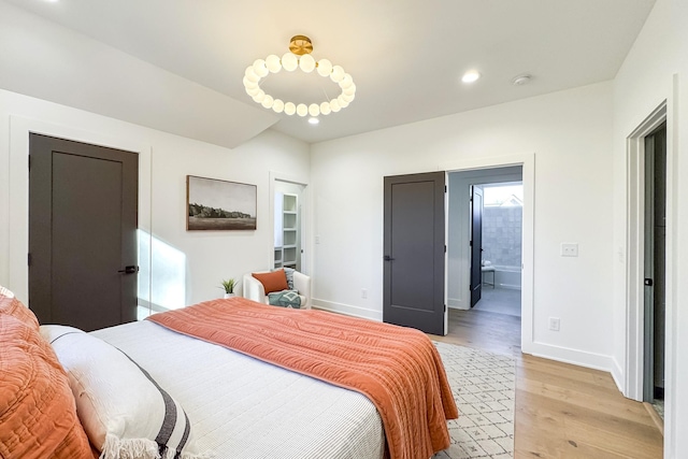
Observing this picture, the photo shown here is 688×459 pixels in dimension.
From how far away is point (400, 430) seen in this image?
1.14 m

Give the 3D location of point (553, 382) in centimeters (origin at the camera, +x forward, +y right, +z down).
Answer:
(255, 180, 131)

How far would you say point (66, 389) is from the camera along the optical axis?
0.73 m

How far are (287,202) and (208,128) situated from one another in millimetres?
2015

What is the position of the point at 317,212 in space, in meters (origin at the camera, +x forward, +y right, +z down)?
(4.79, -0.43, -0.28)

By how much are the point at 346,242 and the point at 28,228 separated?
3312mm

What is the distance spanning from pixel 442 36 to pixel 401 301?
2.95m

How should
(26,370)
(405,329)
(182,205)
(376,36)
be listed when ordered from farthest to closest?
(182,205), (376,36), (405,329), (26,370)

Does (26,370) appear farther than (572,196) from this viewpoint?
No

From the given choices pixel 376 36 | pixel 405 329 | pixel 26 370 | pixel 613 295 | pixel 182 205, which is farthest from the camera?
pixel 182 205

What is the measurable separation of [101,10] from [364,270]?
12.0ft

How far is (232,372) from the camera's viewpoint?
4.26ft

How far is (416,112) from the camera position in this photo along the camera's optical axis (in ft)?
11.6

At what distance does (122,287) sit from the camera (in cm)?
283

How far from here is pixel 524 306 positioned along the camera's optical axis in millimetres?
3158

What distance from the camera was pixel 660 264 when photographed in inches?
86.2

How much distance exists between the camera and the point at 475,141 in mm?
3441

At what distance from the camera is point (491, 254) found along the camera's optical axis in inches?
293

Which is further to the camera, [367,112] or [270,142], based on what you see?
[270,142]

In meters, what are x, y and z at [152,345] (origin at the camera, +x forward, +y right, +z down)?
(1.58, -1.03, 0.62)

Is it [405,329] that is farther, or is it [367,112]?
[367,112]

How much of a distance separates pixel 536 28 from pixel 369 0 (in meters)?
1.22

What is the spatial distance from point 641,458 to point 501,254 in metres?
6.06
